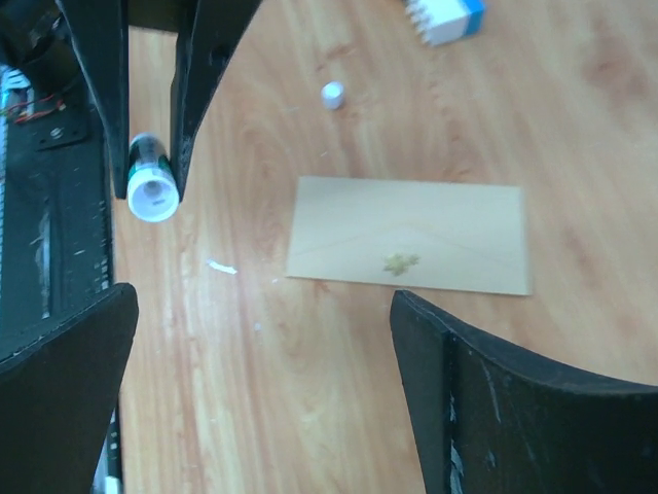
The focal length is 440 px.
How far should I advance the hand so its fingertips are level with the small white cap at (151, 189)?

4.4 cm

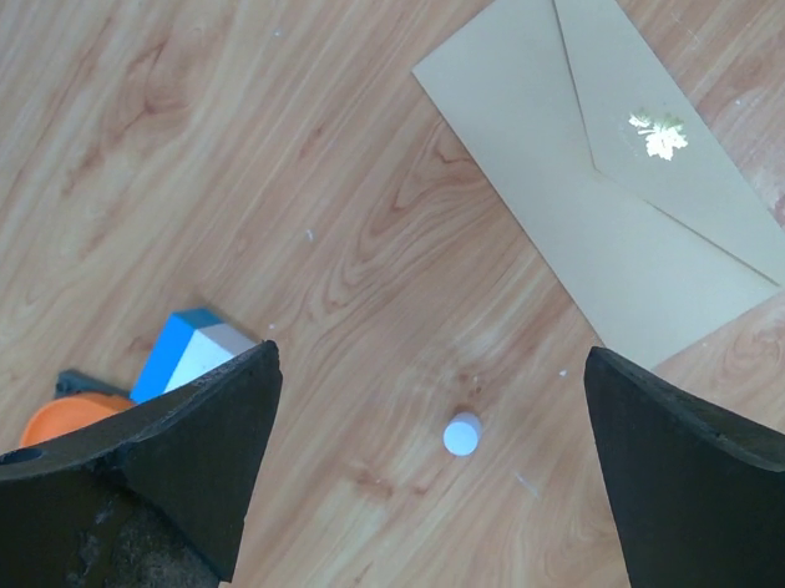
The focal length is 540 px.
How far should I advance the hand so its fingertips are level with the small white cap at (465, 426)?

5.3 cm

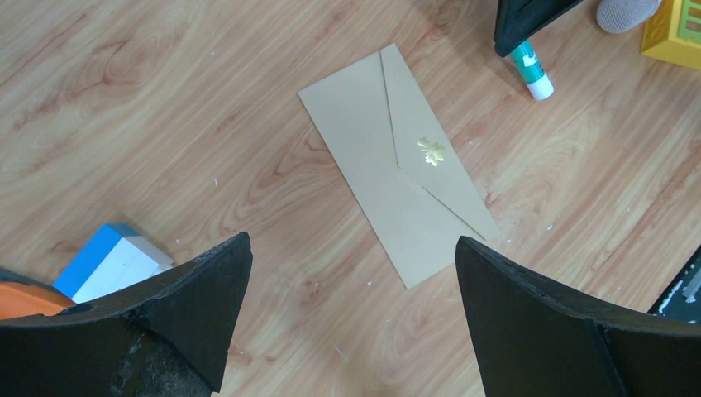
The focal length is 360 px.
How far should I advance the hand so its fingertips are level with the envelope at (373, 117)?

20.6 cm

